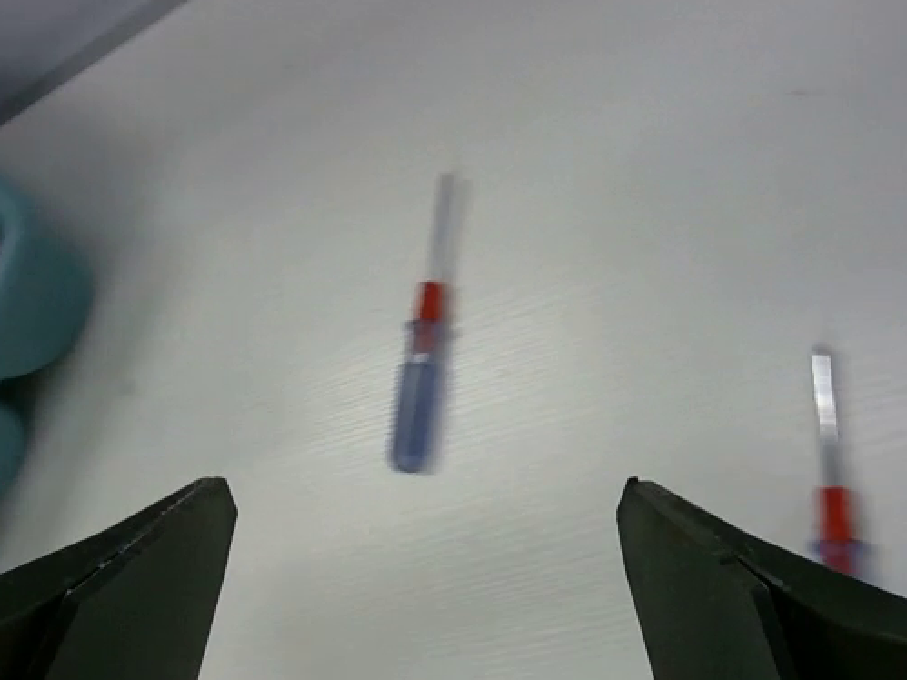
Prompt: I need the distance from the fingertips to the teal-blue plastic tray located at <28, 310>.
Response: 40.9 centimeters

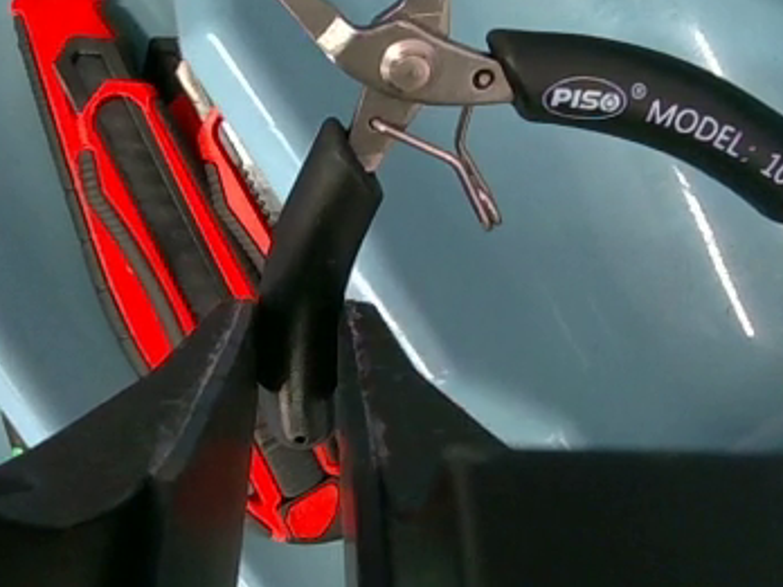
Prompt: I need the distance from the fingertips to the black-handled pliers located at <640, 106>.
Response: 6.5 centimeters

